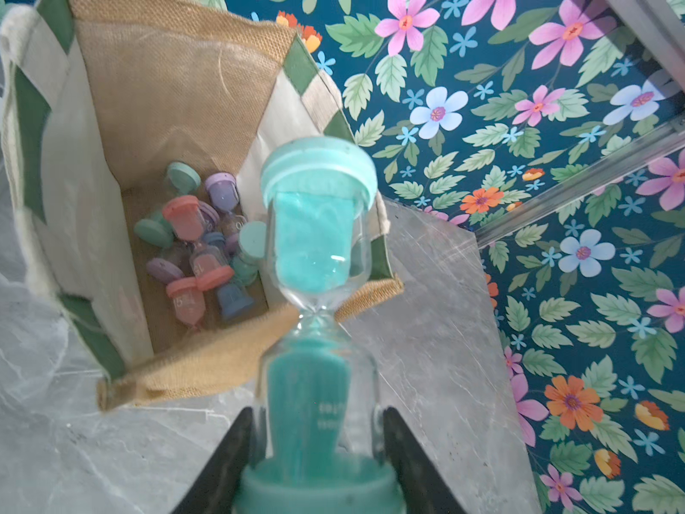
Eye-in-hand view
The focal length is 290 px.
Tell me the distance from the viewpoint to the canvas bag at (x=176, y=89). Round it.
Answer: 27 cm
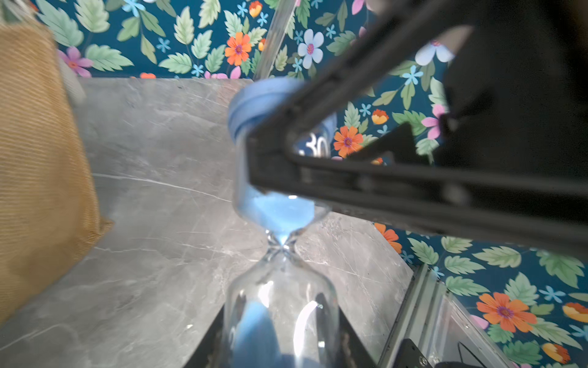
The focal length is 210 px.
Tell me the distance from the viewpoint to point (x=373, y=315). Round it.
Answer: 39 cm
